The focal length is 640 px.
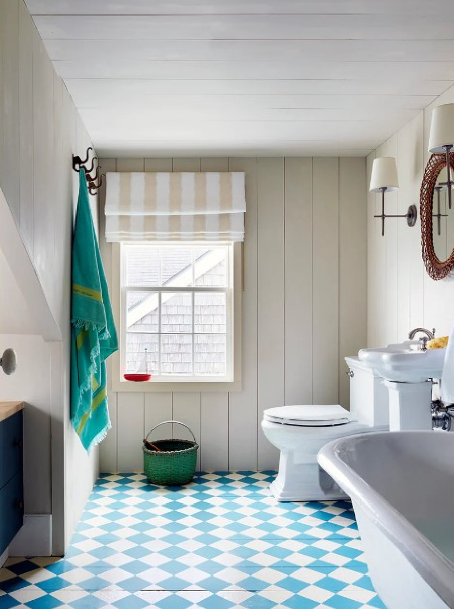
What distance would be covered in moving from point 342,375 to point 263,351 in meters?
0.59

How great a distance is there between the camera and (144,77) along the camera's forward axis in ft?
10.0

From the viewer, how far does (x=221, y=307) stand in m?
4.60

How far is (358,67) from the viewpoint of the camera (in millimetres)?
2961

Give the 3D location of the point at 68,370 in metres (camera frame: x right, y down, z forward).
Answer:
(-0.81, 0.34, 3.25)

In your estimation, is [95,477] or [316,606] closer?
[316,606]

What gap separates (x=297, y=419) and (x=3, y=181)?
229 cm

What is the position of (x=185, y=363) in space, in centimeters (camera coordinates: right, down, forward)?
(-30, 43, 457)

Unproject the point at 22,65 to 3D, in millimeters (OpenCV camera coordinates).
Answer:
(-771, -902, 2430)

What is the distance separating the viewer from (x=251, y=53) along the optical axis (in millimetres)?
2784

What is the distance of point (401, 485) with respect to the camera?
230 centimetres

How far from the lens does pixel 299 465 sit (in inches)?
154

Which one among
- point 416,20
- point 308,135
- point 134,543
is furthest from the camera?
point 308,135

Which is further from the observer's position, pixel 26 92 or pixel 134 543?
pixel 134 543

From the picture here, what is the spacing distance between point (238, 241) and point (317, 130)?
0.97 metres

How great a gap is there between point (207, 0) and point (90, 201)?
2049mm

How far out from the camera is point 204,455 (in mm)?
4559

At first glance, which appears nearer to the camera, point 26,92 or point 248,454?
point 26,92

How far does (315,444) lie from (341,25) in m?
2.34

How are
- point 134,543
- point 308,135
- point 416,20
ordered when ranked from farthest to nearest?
1. point 308,135
2. point 134,543
3. point 416,20

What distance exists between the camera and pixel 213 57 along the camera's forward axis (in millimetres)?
2826

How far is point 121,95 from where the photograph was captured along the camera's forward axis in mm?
3328

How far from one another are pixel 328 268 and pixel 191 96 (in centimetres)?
175
